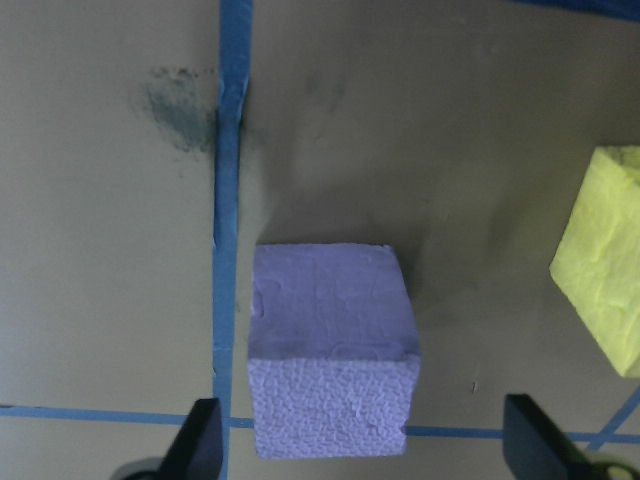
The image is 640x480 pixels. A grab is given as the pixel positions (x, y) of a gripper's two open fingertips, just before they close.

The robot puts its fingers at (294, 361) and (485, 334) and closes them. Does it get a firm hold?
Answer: No

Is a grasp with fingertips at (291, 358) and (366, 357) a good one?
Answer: No

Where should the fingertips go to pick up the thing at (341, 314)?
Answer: [[230, 350], [423, 346]]

